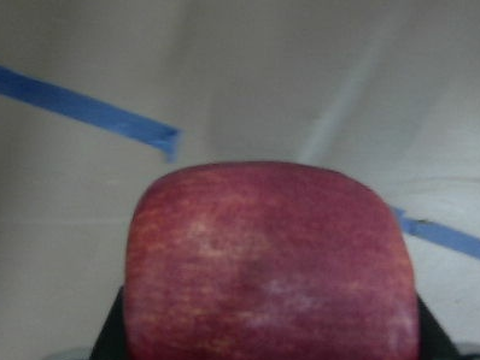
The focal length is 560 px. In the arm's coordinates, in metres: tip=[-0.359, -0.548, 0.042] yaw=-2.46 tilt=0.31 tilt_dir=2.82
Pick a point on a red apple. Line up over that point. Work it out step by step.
Red apple: at (271, 282)
Going straight down, the gripper lands at: (230, 218)
Error right in the picture ≈ -0.005 m (as if seen from straight overhead; perspective puts the point's pixel right of the landing spot)
Error up in the picture ≈ 0.031 m (as if seen from straight overhead; perspective puts the point's pixel below the landing spot)
Picture right, in the arm's axes = (cos(yaw), sin(yaw)) = (cos(-2.46), sin(-2.46)) = (-0.777, -0.630)
Picture up, in the arm's axes = (-sin(yaw), cos(yaw)) = (0.630, -0.777)
Move = error right · picture right + error up · picture up = -0.005 · (-0.777, -0.630) + 0.031 · (0.630, -0.777) = (0.023, -0.021) m
New position = tip + move = (-0.359, -0.548) + (0.023, -0.021) = (-0.336, -0.569) m
Distance to move = √(0.023² + (-0.021)²) = 0.031 m
Lined up to begin with (within 0.02 m)? 0.031 ≥ 0.02, so no
